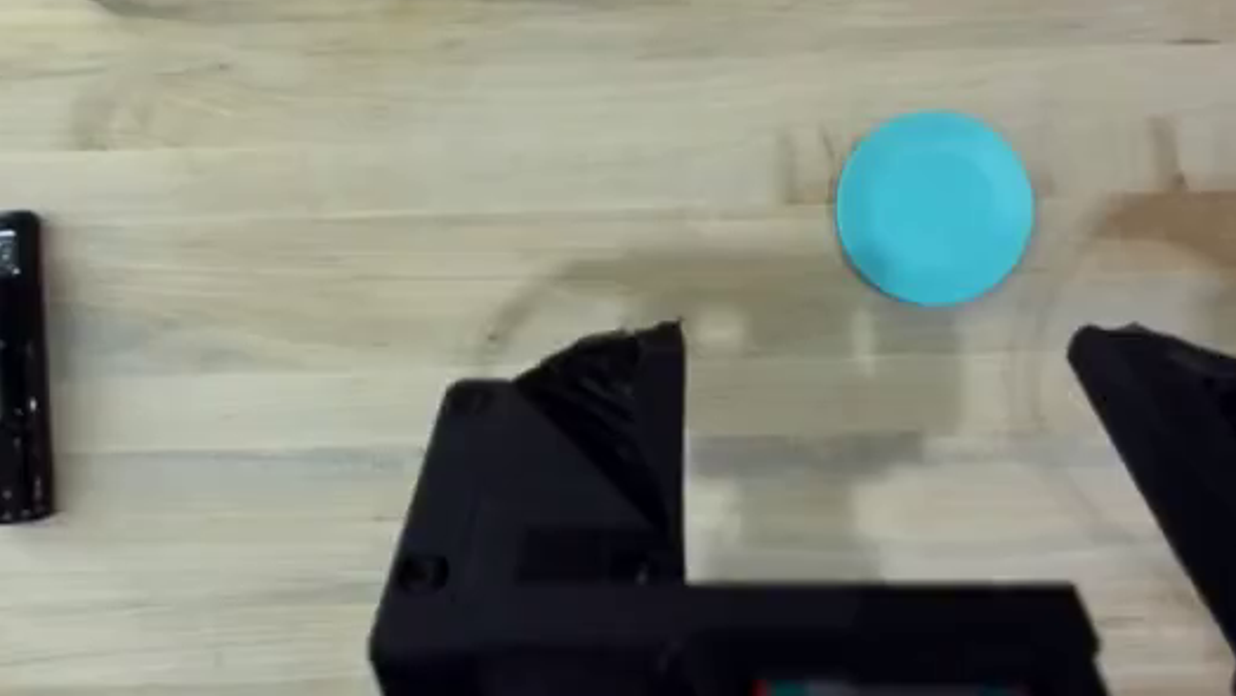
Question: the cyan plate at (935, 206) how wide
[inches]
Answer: 4.5

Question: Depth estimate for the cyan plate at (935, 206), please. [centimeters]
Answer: 50.6

